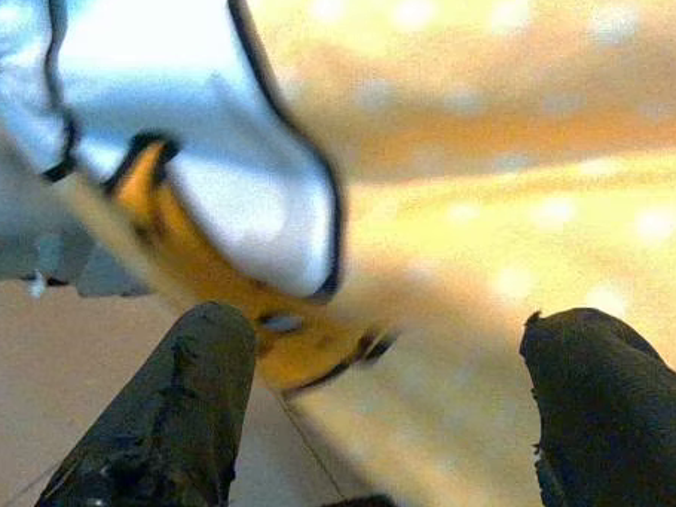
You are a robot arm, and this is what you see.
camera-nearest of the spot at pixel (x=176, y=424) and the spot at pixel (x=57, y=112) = spot at pixel (x=176, y=424)
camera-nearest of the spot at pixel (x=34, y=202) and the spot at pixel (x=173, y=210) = spot at pixel (x=173, y=210)
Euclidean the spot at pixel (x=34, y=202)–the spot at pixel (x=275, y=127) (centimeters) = 16
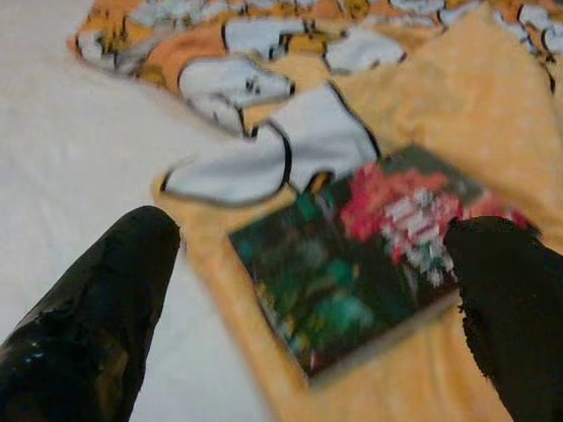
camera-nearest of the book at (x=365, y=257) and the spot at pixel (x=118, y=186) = book at (x=365, y=257)
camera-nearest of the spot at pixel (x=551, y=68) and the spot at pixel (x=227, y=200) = spot at pixel (x=227, y=200)
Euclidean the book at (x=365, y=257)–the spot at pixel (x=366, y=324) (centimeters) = 5
